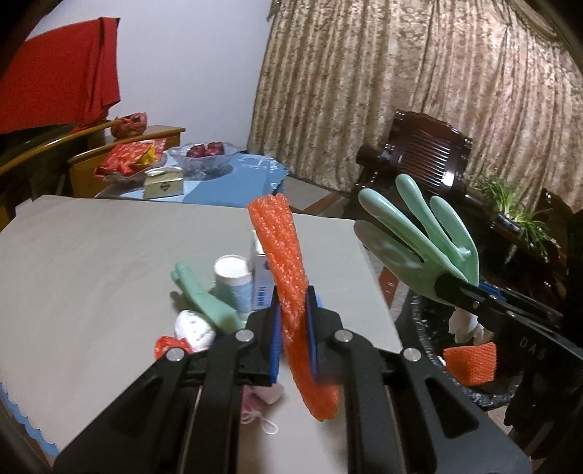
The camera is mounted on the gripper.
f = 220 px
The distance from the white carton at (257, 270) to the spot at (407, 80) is 2.06 meters.
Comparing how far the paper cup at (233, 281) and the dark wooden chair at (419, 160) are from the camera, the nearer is the paper cup.
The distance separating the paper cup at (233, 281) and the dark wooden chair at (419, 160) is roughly 1.78 meters.
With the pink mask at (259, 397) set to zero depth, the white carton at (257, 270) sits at 0.07 meters.
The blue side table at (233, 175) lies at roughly 0.76 meters from the camera.
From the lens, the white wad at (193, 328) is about 0.23 meters away.
